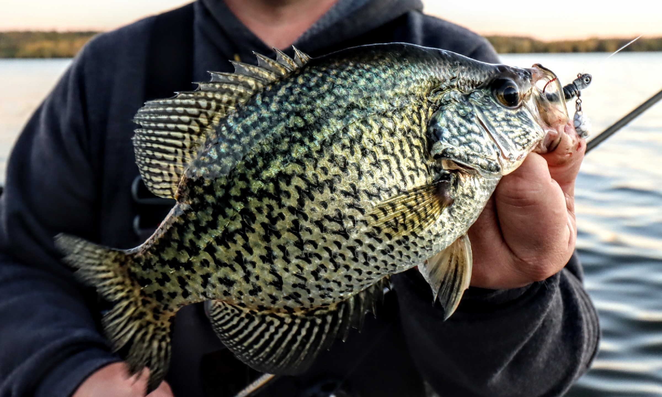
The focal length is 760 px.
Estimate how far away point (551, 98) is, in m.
0.458
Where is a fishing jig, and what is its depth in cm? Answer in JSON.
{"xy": [578, 113], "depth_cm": 48.3}
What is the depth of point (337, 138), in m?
0.419
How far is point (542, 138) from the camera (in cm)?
45.9
